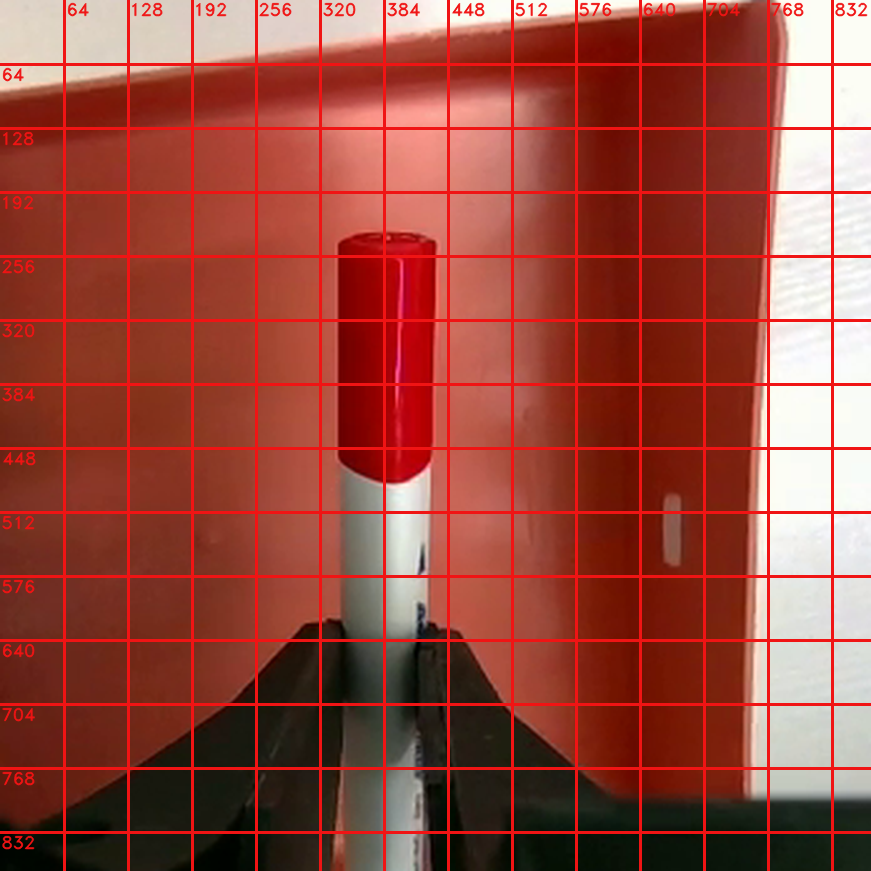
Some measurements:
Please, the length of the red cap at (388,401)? 3.0 centimetres.
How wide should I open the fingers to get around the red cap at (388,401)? 1.1 centimetres.
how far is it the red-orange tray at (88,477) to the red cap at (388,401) 11.2 centimetres.
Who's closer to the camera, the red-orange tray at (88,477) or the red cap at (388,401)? The red cap.
